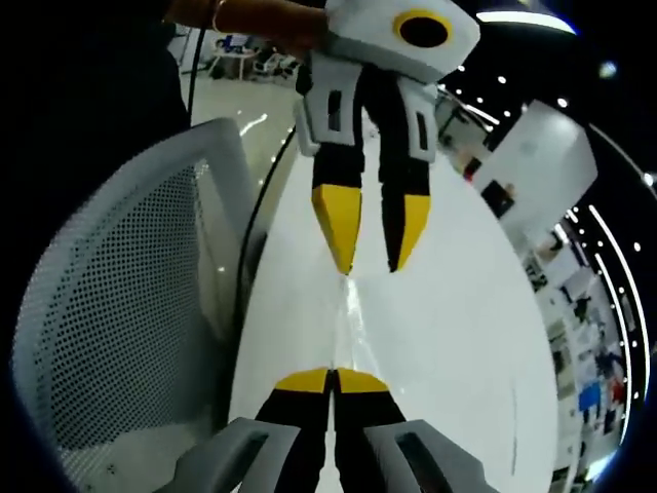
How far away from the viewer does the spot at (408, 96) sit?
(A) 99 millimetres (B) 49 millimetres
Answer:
(A) 99 millimetres
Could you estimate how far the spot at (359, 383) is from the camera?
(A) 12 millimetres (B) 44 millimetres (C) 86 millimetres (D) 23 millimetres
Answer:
(C) 86 millimetres
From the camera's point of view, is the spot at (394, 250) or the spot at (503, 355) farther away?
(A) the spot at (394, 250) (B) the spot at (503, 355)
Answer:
(B) the spot at (503, 355)
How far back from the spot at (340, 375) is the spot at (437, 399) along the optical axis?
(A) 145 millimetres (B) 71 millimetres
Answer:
(A) 145 millimetres
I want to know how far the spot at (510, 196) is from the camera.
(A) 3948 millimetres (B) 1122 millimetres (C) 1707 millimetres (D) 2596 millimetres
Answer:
(C) 1707 millimetres
